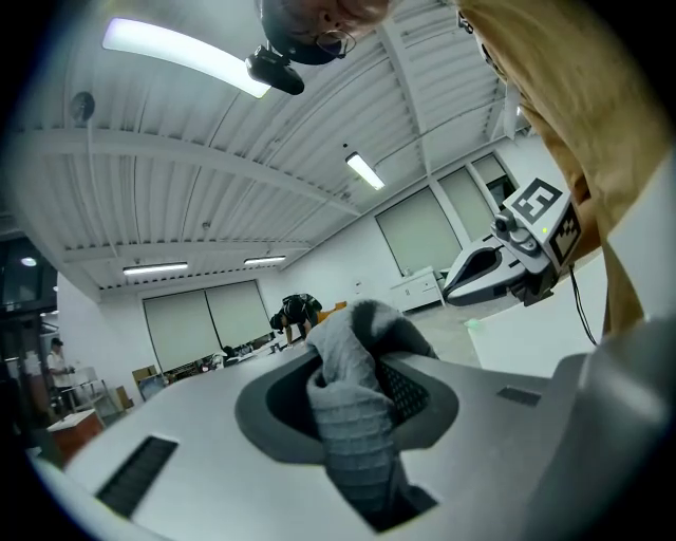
The spot at pixel (459, 283) lies at roughly 0.6 feet from the camera.
distance from the spot at pixel (430, 282) to the spot at pixel (256, 325) is roughly 16.6 feet
The image puts the spot at pixel (392, 219) at a depth of 12.4 feet.
From the viewpoint of this photo, the spot at pixel (337, 193) is 9.7 feet away.
Of the spot at pixel (249, 208) and the spot at pixel (256, 325), the one in front from the camera's view is the spot at pixel (249, 208).
The segment joining the spot at pixel (249, 208) and the spot at pixel (337, 193) has a length of 5.3 feet.
From the camera's viewpoint, the closer of the spot at pixel (430, 282) and the spot at pixel (218, 297) is the spot at pixel (430, 282).
